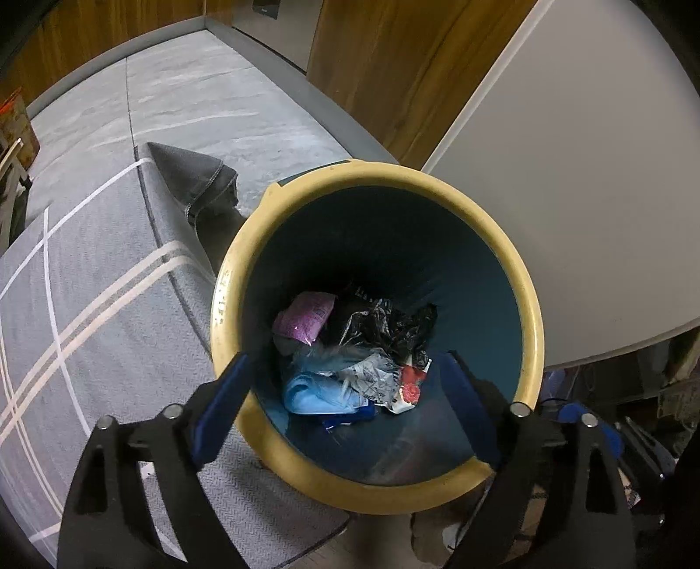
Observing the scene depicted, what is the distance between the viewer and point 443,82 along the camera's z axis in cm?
28.9

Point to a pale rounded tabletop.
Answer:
[591,175]

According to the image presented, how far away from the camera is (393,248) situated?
28.9 cm

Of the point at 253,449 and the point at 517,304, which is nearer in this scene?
the point at 253,449

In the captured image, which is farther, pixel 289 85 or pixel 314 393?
pixel 289 85

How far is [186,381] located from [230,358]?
0.052 m

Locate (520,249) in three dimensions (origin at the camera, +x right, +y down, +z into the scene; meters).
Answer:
(0.184, -0.039, 0.239)

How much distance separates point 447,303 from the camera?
29.6 centimetres

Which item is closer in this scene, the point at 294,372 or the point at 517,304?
the point at 517,304

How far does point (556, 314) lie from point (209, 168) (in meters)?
0.453

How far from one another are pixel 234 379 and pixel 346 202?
168 millimetres

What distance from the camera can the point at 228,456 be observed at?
0.136 meters

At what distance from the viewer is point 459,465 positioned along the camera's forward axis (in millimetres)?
149

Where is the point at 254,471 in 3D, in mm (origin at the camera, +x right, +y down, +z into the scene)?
(-59, 119, 136)

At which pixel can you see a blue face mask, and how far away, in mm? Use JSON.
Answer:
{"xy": [317, 390], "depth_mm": 261}

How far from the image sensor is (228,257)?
5.84 inches

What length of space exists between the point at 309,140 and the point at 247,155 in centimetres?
15.1

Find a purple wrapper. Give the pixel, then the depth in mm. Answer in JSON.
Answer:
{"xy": [304, 313], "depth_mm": 286}

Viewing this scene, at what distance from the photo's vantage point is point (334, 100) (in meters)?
0.484

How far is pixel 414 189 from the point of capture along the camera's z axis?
216 millimetres
